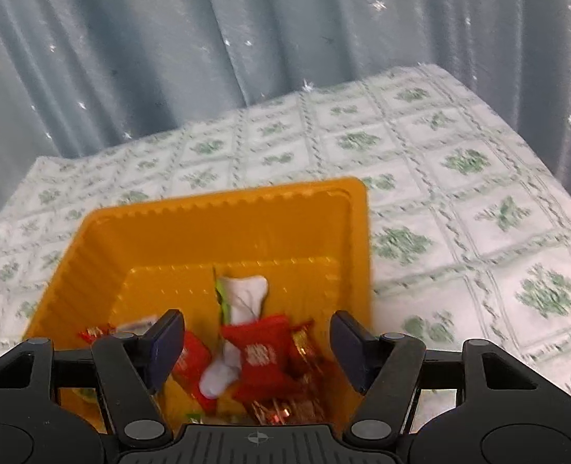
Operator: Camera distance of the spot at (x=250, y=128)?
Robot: 0.549 m
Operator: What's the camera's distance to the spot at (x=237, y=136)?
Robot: 0.539 m
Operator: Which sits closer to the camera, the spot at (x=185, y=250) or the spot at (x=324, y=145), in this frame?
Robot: The spot at (x=185, y=250)
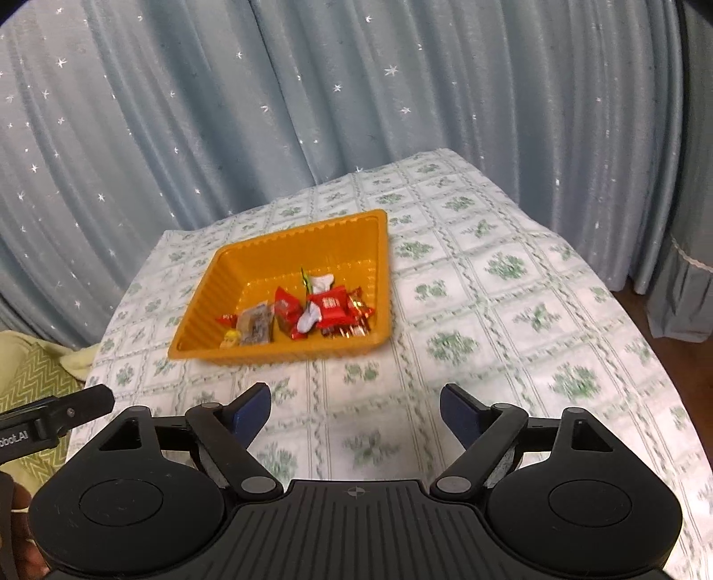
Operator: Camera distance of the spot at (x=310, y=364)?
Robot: 0.377 m
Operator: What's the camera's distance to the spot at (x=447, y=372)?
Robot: 0.318 m
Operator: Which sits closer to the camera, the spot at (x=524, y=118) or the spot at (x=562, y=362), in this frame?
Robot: The spot at (x=562, y=362)
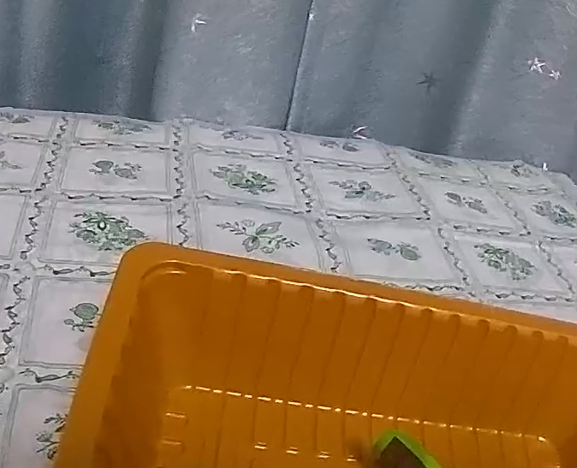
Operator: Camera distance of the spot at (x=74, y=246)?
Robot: 0.391 m
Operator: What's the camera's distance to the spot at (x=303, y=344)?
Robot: 0.301 m
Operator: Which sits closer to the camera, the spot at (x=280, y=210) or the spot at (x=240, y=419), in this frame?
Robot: The spot at (x=240, y=419)
